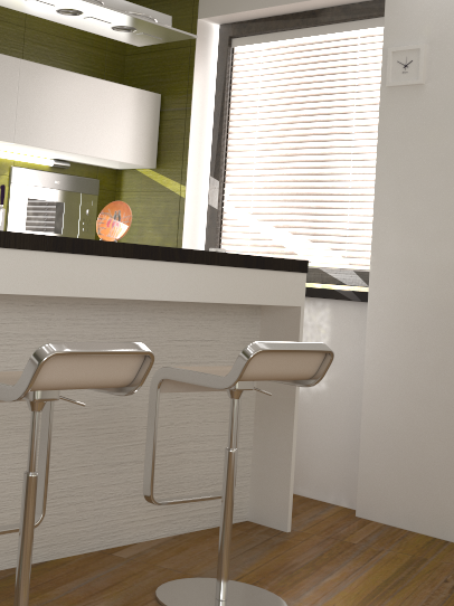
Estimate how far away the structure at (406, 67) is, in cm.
451.1
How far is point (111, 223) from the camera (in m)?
4.083
